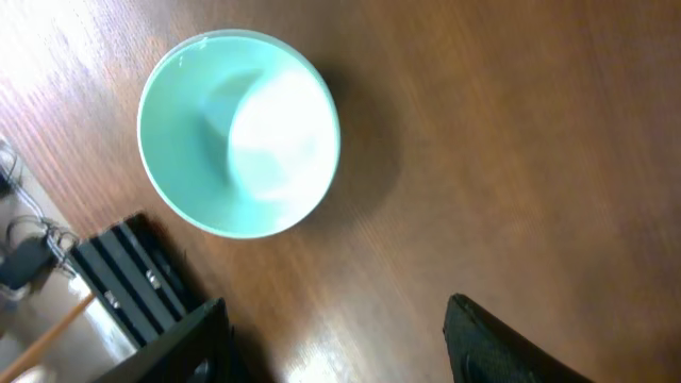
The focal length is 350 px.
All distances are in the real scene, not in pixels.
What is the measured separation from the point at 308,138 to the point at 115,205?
0.161m

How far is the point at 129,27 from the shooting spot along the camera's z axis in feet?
0.765

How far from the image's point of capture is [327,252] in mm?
267

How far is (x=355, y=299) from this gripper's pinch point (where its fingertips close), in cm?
18.8

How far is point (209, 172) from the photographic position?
243mm

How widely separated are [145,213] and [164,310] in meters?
0.077

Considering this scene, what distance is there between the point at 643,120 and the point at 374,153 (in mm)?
183

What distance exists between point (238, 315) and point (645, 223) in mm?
318

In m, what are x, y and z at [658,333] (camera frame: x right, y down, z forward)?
(0.249, 0.111, 0.270)

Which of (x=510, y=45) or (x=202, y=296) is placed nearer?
(x=510, y=45)

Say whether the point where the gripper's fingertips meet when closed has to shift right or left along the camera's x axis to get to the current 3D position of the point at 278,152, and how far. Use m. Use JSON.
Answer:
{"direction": "left", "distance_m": 0.044}

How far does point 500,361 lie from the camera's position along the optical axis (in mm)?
65

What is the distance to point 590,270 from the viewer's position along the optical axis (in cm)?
26.0

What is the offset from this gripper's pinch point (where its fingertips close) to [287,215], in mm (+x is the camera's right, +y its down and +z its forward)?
(-34, -19, 130)

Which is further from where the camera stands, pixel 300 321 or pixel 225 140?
pixel 300 321

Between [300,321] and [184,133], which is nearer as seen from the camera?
[184,133]

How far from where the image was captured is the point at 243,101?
0.239 metres

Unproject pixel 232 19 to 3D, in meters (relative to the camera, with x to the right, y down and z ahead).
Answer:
(-0.073, -0.115, 0.229)

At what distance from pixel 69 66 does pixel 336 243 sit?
0.229 meters

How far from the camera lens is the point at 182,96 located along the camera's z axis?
21.9cm

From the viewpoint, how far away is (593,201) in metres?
0.247

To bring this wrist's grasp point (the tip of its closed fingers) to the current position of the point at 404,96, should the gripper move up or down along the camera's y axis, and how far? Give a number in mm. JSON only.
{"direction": "up", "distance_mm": 99}

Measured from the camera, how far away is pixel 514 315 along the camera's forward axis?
27.2 centimetres

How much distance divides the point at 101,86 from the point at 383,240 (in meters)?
0.233

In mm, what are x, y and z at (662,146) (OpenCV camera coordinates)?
(220, -32, 235)
